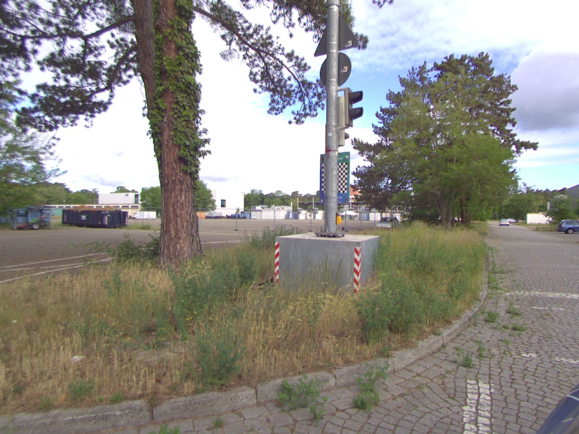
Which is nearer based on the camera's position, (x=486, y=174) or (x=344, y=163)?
(x=344, y=163)

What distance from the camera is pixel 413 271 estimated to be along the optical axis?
706cm

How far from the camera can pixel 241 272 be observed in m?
7.24

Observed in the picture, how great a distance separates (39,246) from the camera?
13.9 metres

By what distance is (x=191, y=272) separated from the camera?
6741mm

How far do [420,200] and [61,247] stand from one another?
32997 millimetres

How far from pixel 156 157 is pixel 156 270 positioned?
2.13m

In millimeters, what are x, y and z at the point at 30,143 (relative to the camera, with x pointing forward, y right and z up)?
(25230, -17974, 4947)

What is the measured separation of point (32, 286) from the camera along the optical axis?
19.4ft

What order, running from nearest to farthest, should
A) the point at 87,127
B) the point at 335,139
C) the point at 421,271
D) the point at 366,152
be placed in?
1. the point at 335,139
2. the point at 421,271
3. the point at 87,127
4. the point at 366,152

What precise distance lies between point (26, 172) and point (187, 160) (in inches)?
798

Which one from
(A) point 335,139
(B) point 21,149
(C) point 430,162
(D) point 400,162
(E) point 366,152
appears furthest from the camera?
(E) point 366,152

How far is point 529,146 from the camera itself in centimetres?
3977

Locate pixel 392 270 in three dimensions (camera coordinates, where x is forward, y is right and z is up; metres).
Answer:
(6.45, 1.81, -0.89)

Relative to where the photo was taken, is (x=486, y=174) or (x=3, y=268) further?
(x=486, y=174)

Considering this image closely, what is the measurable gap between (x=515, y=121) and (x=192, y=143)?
43.2 meters

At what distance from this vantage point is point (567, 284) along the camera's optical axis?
8701 millimetres

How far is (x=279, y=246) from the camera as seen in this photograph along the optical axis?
19.5ft

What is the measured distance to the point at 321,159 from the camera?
21.3ft

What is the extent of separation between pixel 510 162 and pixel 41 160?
3506cm

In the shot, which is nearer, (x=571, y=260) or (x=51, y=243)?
(x=571, y=260)

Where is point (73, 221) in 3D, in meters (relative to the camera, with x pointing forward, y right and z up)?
(34.70, -20.53, -0.46)

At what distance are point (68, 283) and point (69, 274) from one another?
1.27 m
